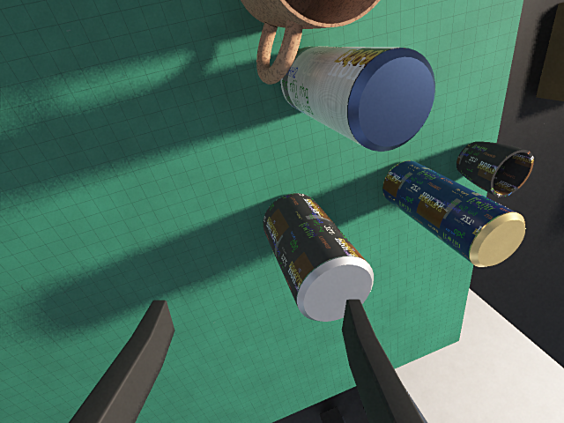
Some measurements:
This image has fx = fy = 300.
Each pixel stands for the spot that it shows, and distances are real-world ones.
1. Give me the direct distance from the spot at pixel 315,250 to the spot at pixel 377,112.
Approximately 0.11 m.
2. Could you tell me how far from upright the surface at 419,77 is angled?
Approximately 90 deg.
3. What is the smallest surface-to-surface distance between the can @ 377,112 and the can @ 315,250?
Approximately 0.08 m.
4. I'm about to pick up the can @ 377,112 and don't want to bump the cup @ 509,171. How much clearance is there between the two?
Approximately 0.18 m.
